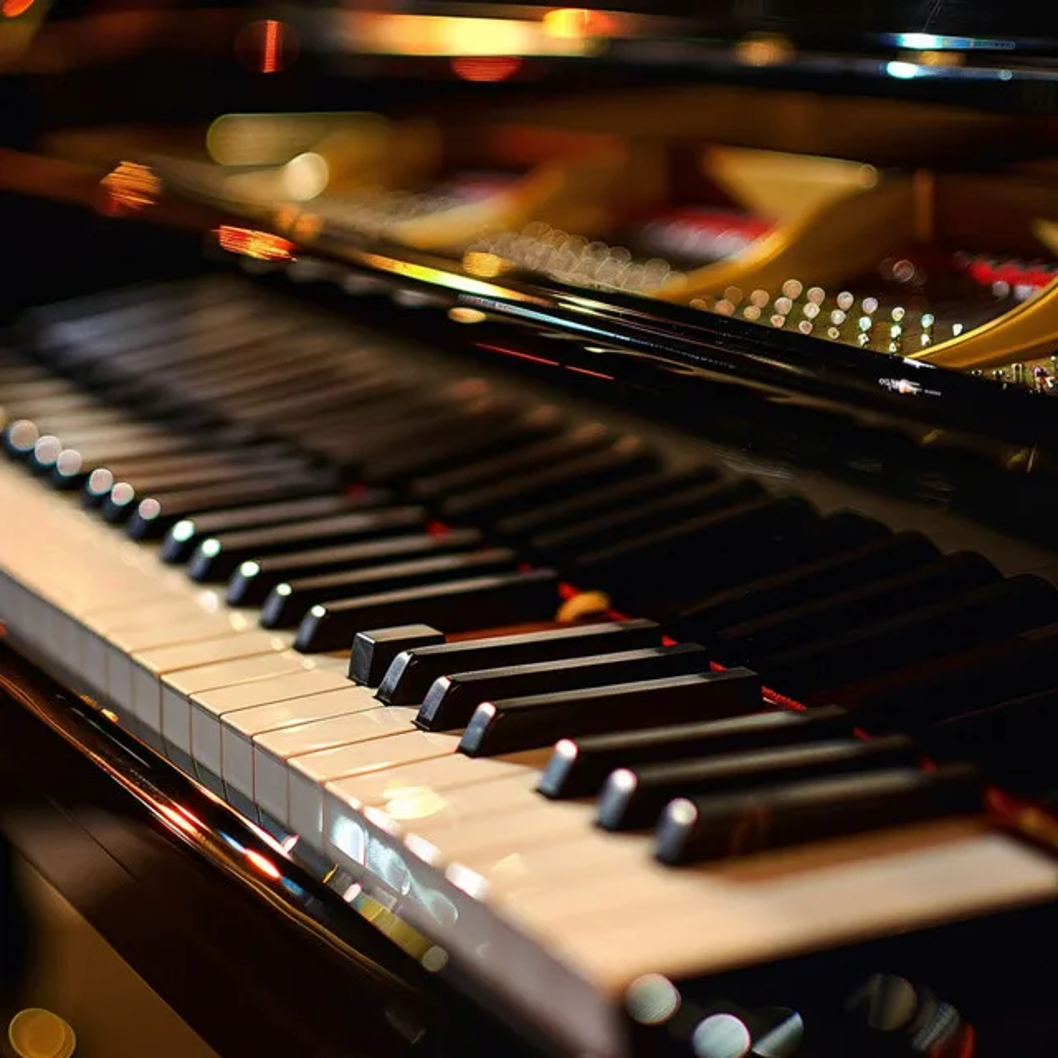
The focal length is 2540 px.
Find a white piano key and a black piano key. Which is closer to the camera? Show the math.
White piano key: at (276, 721), depth ~ 65.3 cm
Black piano key: at (810, 810), depth ~ 58.2 cm
Comparison: 58.2 < 65.3
Answer: black piano key
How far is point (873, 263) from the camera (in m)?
0.809
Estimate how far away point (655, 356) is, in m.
0.670
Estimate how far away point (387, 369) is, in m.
0.806
